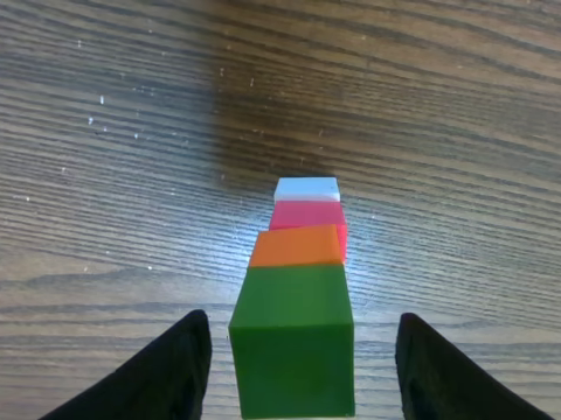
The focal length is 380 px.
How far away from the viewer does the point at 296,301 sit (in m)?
0.087

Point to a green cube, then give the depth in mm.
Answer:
(293,333), 79 mm

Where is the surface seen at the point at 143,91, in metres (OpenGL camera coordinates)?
(-0.058, 0.050, -0.166)

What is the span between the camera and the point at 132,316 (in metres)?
0.202

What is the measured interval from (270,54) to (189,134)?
0.160 ft

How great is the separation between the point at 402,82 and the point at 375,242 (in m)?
0.072

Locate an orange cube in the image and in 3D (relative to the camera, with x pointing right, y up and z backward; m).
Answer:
(297, 246), at (0.005, -0.011, -0.110)

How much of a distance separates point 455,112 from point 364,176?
0.154 ft

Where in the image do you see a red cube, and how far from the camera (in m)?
[307,215], 0.132 m

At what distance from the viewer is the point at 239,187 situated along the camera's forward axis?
0.176 meters

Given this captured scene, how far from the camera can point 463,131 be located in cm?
16.1

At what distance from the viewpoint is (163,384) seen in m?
0.070

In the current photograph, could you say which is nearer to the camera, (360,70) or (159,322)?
(360,70)

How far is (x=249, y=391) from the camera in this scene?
82 mm

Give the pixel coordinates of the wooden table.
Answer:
(513, 140)

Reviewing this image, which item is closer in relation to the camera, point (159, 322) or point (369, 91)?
point (369, 91)

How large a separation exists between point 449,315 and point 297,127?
12.1cm

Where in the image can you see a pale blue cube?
[307,188]

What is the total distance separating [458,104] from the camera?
15.8 cm

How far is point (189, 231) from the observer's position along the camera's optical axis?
0.185m

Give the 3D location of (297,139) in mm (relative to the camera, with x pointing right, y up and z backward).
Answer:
(8, 31, -167)
